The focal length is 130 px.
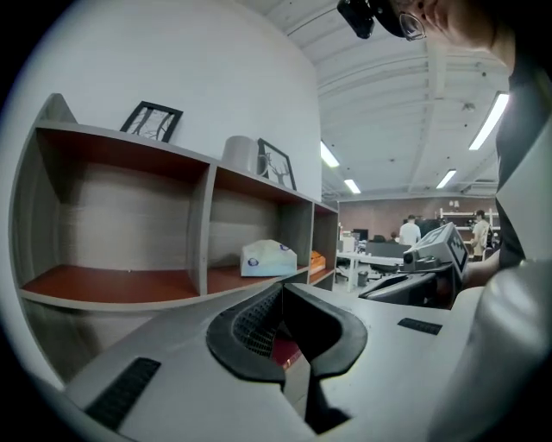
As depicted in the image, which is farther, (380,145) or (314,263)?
(380,145)

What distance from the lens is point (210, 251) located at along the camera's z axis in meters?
0.299

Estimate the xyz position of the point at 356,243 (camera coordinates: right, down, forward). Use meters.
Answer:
(1.548, 0.455, 2.405)

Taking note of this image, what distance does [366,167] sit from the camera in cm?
287.4

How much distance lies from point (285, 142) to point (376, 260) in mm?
2413

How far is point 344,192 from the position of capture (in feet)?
14.429

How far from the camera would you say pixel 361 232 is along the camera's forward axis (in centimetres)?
403.8

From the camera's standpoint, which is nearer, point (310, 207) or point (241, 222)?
point (241, 222)

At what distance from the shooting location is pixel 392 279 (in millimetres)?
158

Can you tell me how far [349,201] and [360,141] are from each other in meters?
2.822

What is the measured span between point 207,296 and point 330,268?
55.6 centimetres

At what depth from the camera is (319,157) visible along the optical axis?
2.470ft

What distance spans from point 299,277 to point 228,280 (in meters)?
0.243

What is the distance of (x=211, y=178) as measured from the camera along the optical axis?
0.593ft

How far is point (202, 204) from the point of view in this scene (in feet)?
0.590

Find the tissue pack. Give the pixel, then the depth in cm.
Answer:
[269, 258], 28.2 cm

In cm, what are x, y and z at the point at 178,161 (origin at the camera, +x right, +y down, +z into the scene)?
(-15.6, -9.1, 16.0)

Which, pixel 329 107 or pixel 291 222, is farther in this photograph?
pixel 329 107
